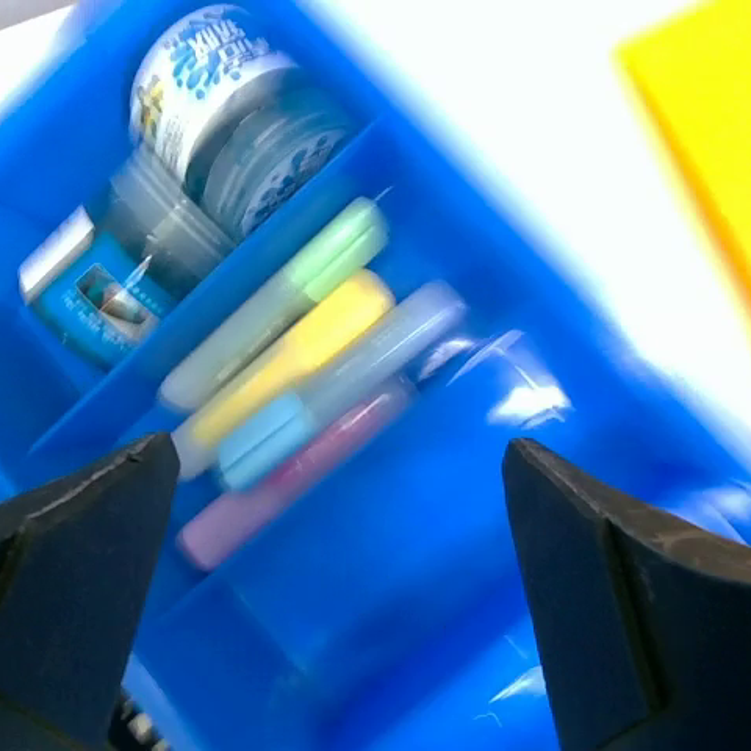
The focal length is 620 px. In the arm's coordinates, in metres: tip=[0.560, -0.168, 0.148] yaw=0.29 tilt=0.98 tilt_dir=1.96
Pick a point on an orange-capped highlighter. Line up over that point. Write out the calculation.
Orange-capped highlighter: pixel (362, 298)
Spot straight below the gripper: (387, 443)
Offset right in the image ≈ -0.009 m
Offset up in the image ≈ 0.059 m
Image right, in the arm's axes = (cos(yaw), sin(yaw)) = (cos(0.29), sin(0.29)) = (0.958, 0.286)
Image up, in the arm's axes = (-sin(yaw), cos(yaw)) = (-0.286, 0.958)
Move = offset right * image right + offset up * image up = -0.009 * (0.958, 0.286) + 0.059 * (-0.286, 0.958) = (-0.025, 0.054) m
Goal = tip + move = (0.560, -0.168) + (-0.025, 0.054) = (0.535, -0.114) m
Distance to move = sqrt((-0.025)^2 + 0.054^2) = 0.060 m
Lined up before moving (within 0.02 m)? 0.060 >= 0.02, so no
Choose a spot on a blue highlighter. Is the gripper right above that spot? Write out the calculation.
Blue highlighter: pixel (431, 312)
Spot straight below the gripper: (387, 443)
Offset right in the image ≈ 0.020 m
Offset up in the image ≈ 0.052 m
Image right, in the arm's axes = (cos(yaw), sin(yaw)) = (cos(0.29), sin(0.29)) = (0.958, 0.286)
Image up, in the arm's axes = (-sin(yaw), cos(yaw)) = (-0.286, 0.958)
Move = offset right * image right + offset up * image up = 0.020 * (0.958, 0.286) + 0.052 * (-0.286, 0.958) = (0.004, 0.056) m
Goal = tip + move = (0.560, -0.168) + (0.004, 0.056) = (0.564, -0.112) m
Distance to move = sqrt(0.004^2 + 0.056^2) = 0.056 m
Lined up (within 0.02 m)? 0.056 >= 0.02, so no
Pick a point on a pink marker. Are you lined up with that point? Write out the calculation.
Pink marker: pixel (230, 520)
Spot straight below the gripper: (387, 443)
Offset right in the image ≈ -0.064 m
Offset up in the image ≈ -0.032 m
Image right, in the arm's axes = (cos(yaw), sin(yaw)) = (cos(0.29), sin(0.29)) = (0.958, 0.286)
Image up, in the arm's axes = (-sin(yaw), cos(yaw)) = (-0.286, 0.958)
Move = offset right * image right + offset up * image up = -0.064 * (0.958, 0.286) + (-0.032) * (-0.286, 0.958) = (-0.052, -0.049) m
Goal = tip + move = (0.560, -0.168) + (-0.052, -0.049) = (0.508, -0.217) m
Distance to move = sqrt((-0.052)^2 + (-0.049)^2) = 0.071 m
Lined up (within 0.02 m)? 0.071 >= 0.02, so no
